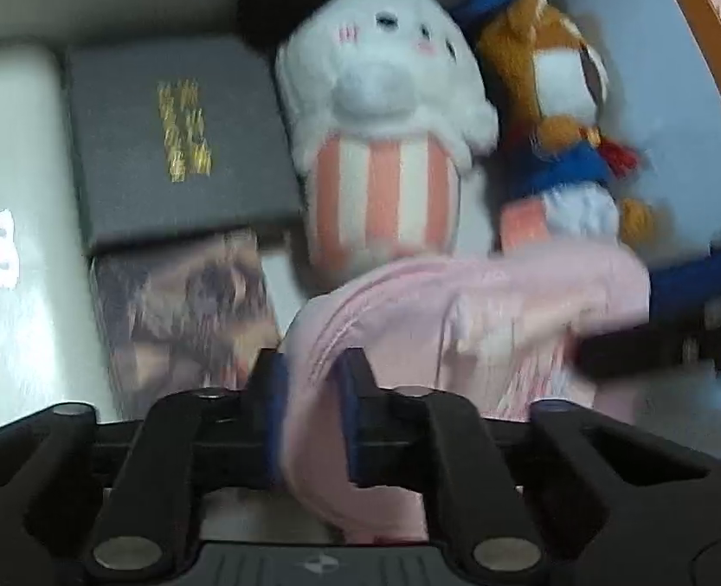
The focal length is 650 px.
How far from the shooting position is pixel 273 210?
8.31 inches

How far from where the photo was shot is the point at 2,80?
0.188 metres

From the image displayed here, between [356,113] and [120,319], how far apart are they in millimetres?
99

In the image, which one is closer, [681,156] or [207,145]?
[207,145]

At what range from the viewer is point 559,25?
0.243m

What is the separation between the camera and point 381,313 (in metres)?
0.152

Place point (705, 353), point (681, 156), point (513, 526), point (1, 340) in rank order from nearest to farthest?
point (513, 526)
point (705, 353)
point (1, 340)
point (681, 156)

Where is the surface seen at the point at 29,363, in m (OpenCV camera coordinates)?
(-0.099, 0.023, 0.177)

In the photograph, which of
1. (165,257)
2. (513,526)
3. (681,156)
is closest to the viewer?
(513,526)

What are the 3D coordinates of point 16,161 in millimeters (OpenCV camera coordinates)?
(-111, -40, 186)

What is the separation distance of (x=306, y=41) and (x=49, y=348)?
0.130 metres

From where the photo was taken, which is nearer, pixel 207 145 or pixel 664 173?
pixel 207 145

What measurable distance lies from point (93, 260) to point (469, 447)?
0.150m

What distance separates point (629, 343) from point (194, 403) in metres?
0.124

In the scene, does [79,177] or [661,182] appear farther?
[661,182]

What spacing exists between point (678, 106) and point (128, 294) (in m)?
0.225

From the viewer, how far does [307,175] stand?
0.215m

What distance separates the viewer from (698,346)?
0.497 feet

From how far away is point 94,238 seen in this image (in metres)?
0.188

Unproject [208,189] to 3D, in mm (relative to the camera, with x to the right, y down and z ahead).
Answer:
(-49, -33, 204)

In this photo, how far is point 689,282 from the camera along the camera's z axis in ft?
0.635

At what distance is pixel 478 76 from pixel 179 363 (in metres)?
0.147

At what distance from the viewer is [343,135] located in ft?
0.674
